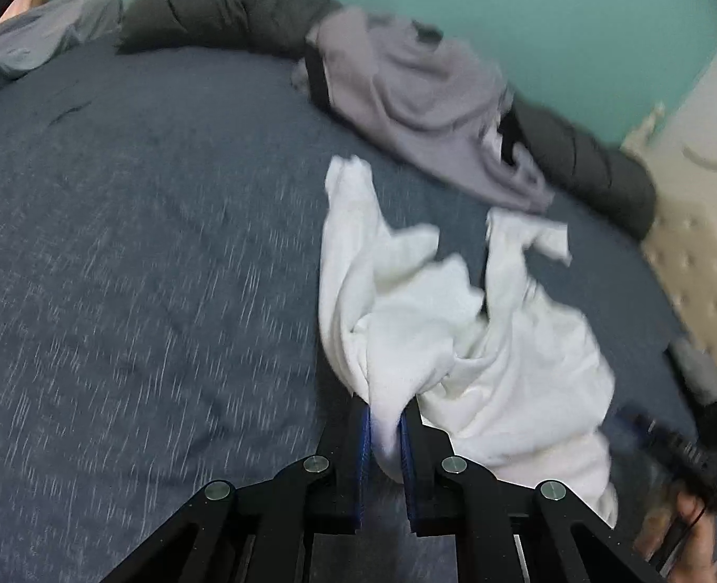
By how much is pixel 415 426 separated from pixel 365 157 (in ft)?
1.190

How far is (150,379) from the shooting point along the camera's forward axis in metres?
0.148

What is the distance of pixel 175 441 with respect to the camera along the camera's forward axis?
13.4 cm

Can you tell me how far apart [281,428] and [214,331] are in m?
0.070

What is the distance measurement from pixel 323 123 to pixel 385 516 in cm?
44.5

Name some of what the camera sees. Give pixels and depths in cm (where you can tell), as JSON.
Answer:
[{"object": "white garment", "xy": [433, 335]}, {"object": "blue bedspread", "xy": [118, 271], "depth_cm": 17.3}, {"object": "dark duvet roll", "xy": [213, 13]}]

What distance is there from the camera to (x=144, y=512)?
10.1cm

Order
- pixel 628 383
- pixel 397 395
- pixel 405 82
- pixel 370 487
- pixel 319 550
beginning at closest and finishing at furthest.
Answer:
pixel 397 395, pixel 319 550, pixel 370 487, pixel 628 383, pixel 405 82

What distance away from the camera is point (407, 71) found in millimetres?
470

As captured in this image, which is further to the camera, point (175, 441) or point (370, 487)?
point (370, 487)

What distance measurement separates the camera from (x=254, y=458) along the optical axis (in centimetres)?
15.0

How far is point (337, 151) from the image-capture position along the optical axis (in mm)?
368

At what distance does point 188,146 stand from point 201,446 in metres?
0.283

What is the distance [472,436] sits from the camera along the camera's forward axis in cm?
16.3

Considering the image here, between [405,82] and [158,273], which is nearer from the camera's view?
[158,273]

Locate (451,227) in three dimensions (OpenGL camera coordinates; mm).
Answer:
(105, 74, -356)

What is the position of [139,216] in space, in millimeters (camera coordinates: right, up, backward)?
(-170, 60, -205)

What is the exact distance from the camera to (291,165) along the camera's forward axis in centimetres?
31.4
